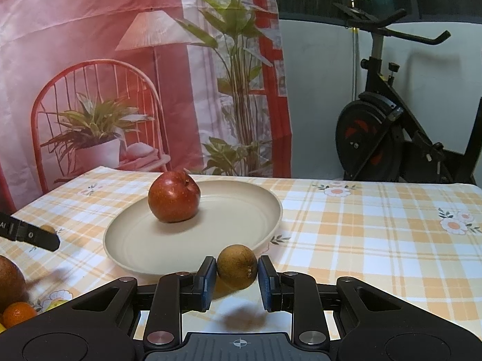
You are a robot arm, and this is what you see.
<question>Consider two claims. First: the small brown fruit at pixel (237,266) is farther from the lens than the apple. Second: the apple is farther from the lens than the small brown fruit at pixel (237,266). Which one is correct, the second claim or the first claim?</question>
<answer>the second claim</answer>
<question>A caption banner slides in from one edge of the photo. From which edge, top or bottom, must it come to cover the small brown fruit at pixel (237,266) before the apple?</question>
<answer>bottom</answer>
<question>If I tell someone to run a cable straight from the camera to one object, which needs more cable, the apple or the small brown fruit at pixel (237,266)?</question>
<answer>the apple</answer>
